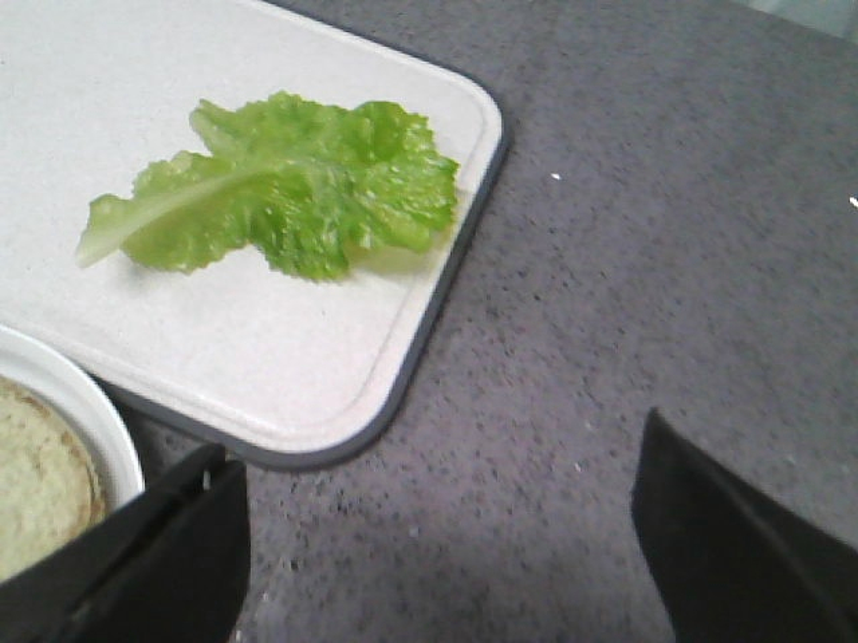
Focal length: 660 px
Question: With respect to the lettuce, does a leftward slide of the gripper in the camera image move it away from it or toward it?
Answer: Toward it.

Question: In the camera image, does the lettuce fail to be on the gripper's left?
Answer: No.

